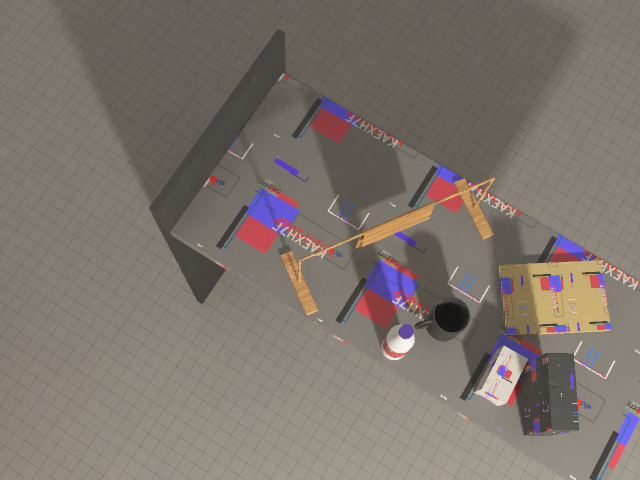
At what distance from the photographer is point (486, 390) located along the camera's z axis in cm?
191.0

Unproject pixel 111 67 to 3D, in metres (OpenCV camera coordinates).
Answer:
(-0.756, -0.626, 3.095)

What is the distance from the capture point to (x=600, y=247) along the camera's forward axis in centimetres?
296.9

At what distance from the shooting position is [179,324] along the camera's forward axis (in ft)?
9.35

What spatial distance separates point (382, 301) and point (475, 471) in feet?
3.26

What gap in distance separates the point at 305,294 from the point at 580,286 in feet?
2.17

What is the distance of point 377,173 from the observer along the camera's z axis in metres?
2.13

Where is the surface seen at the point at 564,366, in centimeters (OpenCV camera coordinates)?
(51.3, 26.6, 179.1)

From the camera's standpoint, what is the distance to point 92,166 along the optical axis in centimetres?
299.0

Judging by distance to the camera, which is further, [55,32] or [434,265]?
[55,32]

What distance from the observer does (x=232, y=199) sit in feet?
6.88

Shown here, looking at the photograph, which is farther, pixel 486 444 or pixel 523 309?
pixel 486 444

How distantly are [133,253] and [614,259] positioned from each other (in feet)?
5.44

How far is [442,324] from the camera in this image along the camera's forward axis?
2.02 m

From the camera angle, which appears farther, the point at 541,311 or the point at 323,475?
the point at 323,475

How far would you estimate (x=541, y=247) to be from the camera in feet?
6.85

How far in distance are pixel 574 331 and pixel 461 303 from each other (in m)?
0.30

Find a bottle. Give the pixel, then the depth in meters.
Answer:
(398, 341), 1.839 meters

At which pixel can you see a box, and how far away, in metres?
(501, 375), 1.920 metres
